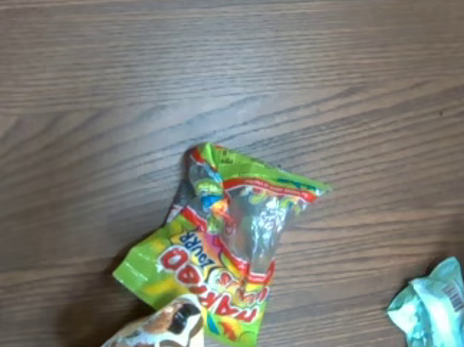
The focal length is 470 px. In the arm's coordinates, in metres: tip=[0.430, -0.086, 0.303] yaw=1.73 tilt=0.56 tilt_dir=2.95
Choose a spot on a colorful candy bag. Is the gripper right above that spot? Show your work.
Colorful candy bag: pixel (206, 255)
Where the gripper would land: (153, 211)
Error right in the image ~ 0.039 m
Error up in the image ~ -0.032 m
Image right, in the arm's axes = (cos(yaw), sin(yaw)) = (cos(1.73), sin(1.73)) = (-0.159, 0.987)
Image up, in the arm's axes = (-sin(yaw), cos(yaw)) = (-0.987, -0.159)
Move = error right * image right + error up * image up = 0.039 * (-0.159, 0.987) + (-0.032) * (-0.987, -0.159) = (0.025, 0.044) m
New position = tip + move = (0.430, -0.086) + (0.025, 0.044) = (0.455, -0.042) m
Length of the move = sqrt(0.025**2 + 0.044**2) = 0.051 m
Lined up (within 0.02 m)? 0.051 >= 0.02, so no
